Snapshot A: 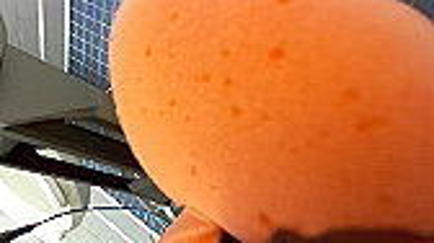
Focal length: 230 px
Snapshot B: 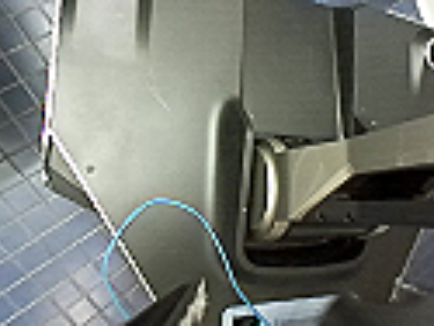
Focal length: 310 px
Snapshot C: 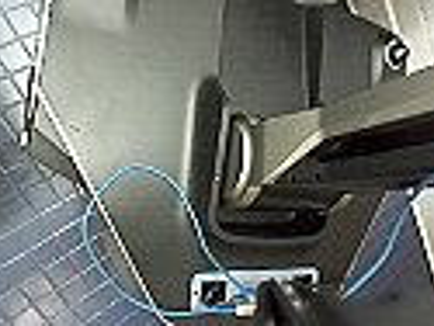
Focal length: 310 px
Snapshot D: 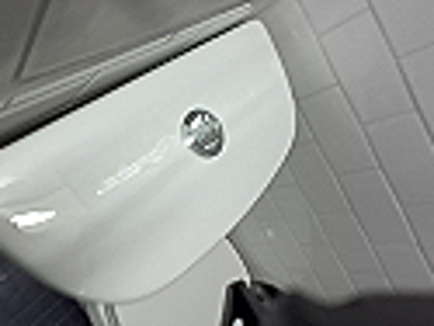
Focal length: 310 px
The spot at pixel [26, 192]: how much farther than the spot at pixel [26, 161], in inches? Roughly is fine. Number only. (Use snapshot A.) 14
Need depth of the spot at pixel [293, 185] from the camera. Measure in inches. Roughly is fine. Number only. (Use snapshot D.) 26
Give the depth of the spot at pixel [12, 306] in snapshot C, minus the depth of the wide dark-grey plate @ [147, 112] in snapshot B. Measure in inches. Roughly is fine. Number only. 9
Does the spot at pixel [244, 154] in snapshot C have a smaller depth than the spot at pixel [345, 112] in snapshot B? Yes
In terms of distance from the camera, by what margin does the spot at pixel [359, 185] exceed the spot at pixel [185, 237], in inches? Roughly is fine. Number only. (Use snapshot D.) 10
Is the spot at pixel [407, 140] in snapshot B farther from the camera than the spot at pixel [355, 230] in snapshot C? No
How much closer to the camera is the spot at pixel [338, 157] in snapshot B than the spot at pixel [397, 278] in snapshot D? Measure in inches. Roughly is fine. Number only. 14
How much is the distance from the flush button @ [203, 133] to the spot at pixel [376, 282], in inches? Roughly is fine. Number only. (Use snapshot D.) 21
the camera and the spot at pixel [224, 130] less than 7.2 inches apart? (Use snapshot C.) No
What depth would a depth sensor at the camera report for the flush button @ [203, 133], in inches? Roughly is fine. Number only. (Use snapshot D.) 14
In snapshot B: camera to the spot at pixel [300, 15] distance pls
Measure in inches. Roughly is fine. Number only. 20
